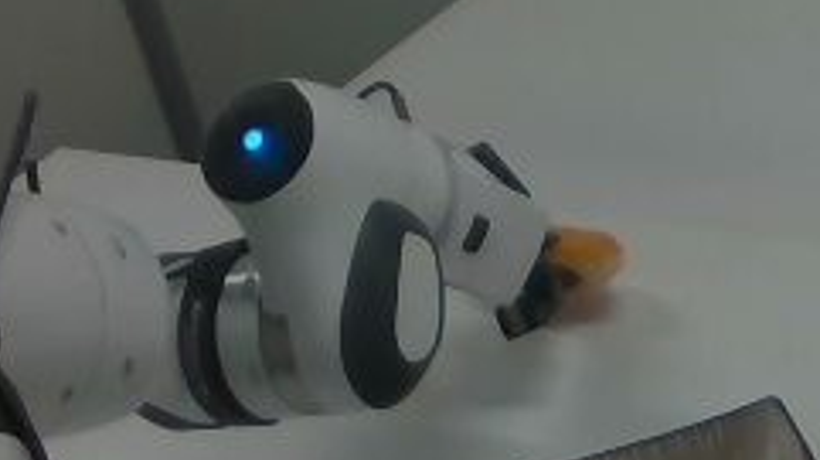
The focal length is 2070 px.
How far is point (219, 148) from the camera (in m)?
1.088
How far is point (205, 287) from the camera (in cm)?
112.0
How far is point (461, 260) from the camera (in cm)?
119.2
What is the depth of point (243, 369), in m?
1.107
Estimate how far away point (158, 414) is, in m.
1.140
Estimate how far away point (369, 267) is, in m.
1.094
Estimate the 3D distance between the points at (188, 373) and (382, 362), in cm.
11.0
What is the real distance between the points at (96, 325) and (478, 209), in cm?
34.7
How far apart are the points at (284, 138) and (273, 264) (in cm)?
6.7
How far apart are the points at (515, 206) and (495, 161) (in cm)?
16.3
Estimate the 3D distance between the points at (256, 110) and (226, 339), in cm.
12.3
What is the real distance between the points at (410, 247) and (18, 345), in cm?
30.5
